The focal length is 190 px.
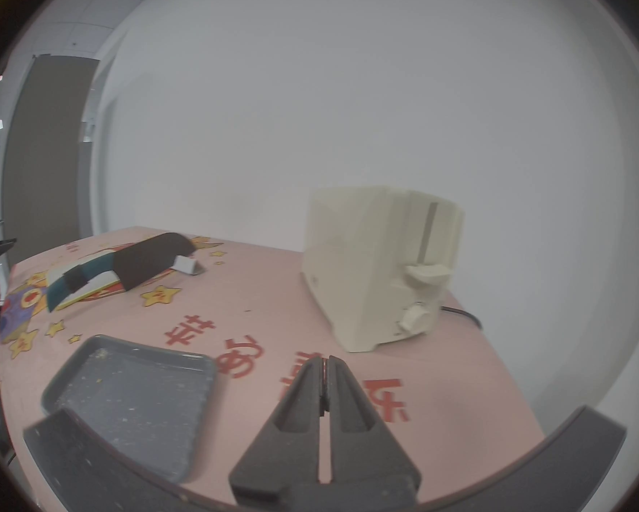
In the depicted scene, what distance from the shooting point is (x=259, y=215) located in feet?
1.609

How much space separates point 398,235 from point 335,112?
39.4cm

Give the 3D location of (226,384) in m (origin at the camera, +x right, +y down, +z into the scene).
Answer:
(-0.077, 0.104, 0.125)

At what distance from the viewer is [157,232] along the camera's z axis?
0.568 metres

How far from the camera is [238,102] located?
0.423 metres

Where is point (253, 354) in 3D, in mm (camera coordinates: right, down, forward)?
(-64, 93, 162)

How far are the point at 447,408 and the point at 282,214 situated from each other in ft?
1.561

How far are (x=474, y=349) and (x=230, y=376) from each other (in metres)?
0.275

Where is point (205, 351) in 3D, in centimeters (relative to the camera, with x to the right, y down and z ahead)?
(-11.1, 9.1, 15.3)

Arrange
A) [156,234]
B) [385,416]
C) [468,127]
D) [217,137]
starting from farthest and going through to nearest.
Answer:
[156,234] → [217,137] → [468,127] → [385,416]

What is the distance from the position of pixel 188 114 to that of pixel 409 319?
818 millimetres

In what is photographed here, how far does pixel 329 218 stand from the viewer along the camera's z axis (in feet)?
0.721

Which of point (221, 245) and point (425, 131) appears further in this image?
point (221, 245)

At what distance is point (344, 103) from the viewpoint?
0.367 metres

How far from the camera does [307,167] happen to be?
427mm

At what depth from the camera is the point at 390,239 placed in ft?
0.474

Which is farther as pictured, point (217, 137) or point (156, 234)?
point (156, 234)

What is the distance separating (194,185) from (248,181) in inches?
8.79

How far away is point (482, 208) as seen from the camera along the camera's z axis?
0.342 m

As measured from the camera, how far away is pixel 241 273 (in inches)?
12.95

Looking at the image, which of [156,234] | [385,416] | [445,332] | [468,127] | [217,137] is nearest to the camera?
[385,416]

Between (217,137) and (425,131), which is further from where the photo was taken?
(217,137)

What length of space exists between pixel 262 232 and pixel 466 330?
49.6 cm
